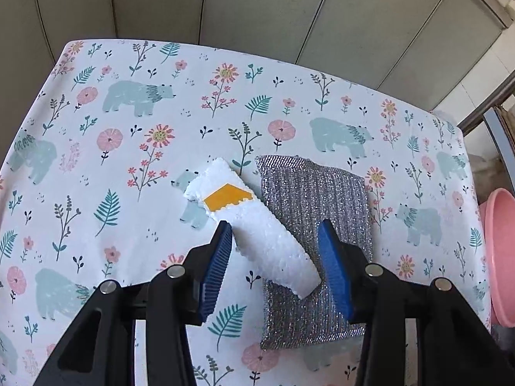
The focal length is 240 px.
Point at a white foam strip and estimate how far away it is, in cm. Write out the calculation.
Pixel: (255, 228)
Edges: (239, 247), (273, 214)
Apparent span = √((273 − 239)² + (247 − 214)²) = 47 px
True span ≈ 2.7 cm
Distance = focal length × true span / apparent span = 240 × 2.7 / 47 = 13.8 cm
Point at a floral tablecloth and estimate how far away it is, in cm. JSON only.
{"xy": [123, 135], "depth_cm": 15.1}
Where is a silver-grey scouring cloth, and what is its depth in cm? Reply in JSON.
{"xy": [317, 209], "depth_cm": 15.9}
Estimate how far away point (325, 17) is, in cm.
70.5
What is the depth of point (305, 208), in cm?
15.6
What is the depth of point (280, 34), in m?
0.780
